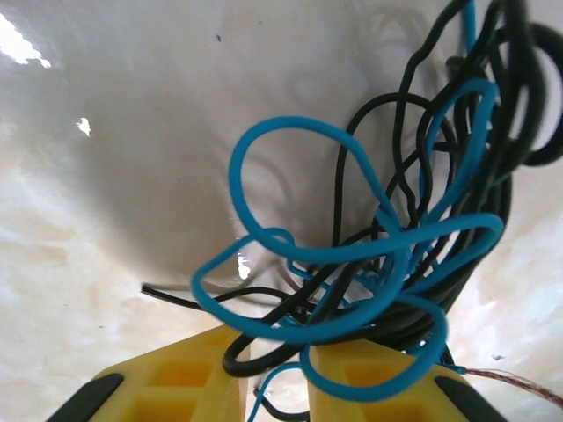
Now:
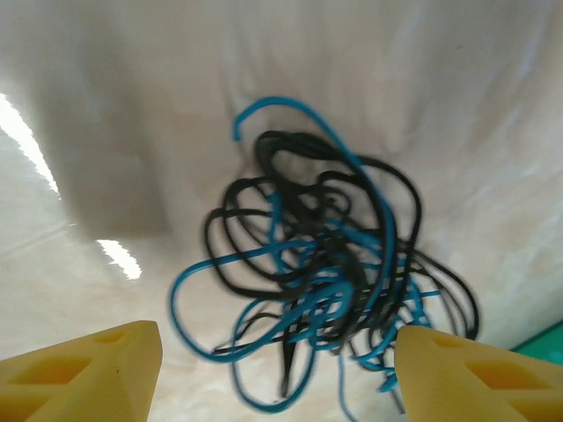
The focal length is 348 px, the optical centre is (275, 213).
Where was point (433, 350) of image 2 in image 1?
on the gripper
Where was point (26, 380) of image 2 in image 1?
on the gripper
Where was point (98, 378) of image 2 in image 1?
on the gripper
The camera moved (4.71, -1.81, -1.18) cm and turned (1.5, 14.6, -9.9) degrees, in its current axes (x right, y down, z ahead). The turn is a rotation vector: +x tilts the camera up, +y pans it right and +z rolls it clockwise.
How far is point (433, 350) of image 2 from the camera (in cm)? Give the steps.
Same point in image 1: it moves with the camera, so can't triangulate
Depth ≈ 7.5 cm
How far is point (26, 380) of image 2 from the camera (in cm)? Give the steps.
Same point in image 1: it moves with the camera, so can't triangulate
Depth ≈ 6.6 cm
